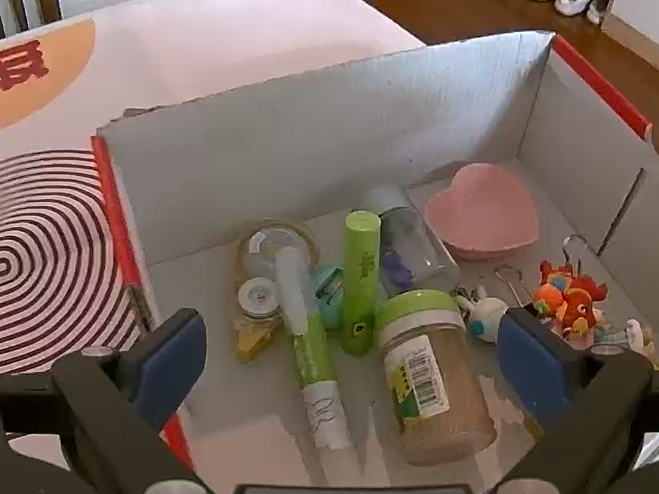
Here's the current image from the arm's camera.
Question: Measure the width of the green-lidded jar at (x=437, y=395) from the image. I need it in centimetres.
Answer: 4.0 cm

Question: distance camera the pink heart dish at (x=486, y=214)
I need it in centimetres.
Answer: 36.2 cm

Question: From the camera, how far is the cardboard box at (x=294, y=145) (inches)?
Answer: 13.2 in

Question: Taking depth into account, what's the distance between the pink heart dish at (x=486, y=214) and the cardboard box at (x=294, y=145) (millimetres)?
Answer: 124 mm

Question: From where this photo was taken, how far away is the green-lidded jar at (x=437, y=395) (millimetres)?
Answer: 257 mm

